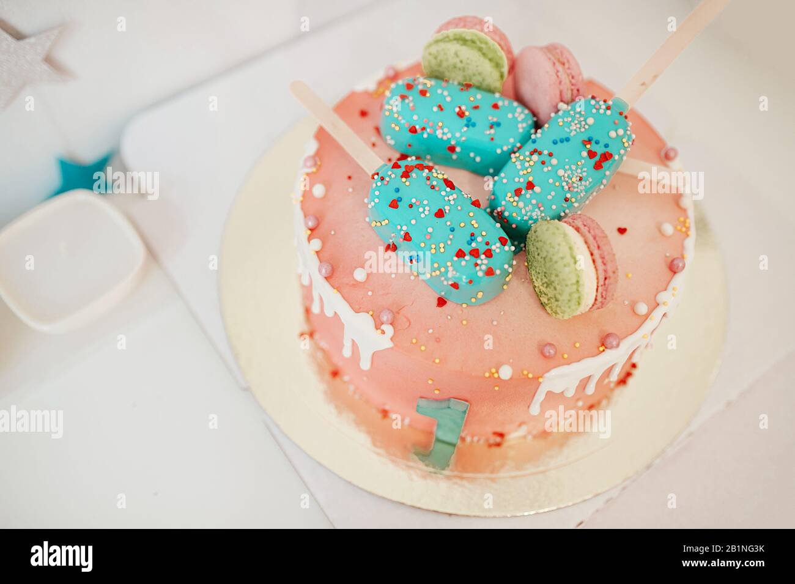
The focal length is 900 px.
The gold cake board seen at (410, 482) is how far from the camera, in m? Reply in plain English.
The gold cake board seen at (410, 482) lies at roughly 0.445 m from the camera.
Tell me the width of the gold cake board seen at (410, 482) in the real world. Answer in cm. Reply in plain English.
To fit around the gold cake board seen at (410, 482), the fingers should spread 24.5 cm.
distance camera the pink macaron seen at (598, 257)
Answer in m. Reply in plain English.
The camera is separated from the pink macaron seen at (598, 257) by 0.375 m.
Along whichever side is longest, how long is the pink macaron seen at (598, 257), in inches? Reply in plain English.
Judging from the image, the pink macaron seen at (598, 257) is about 1.5 in long.
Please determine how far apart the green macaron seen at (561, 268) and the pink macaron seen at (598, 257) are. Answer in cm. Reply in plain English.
A string stretched from the green macaron seen at (561, 268) to the pink macaron seen at (598, 257) would measure 1.8 cm.
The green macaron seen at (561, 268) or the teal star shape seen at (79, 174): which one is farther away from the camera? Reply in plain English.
Of the green macaron seen at (561, 268) and the teal star shape seen at (79, 174), the more distant from the viewpoint is the teal star shape.
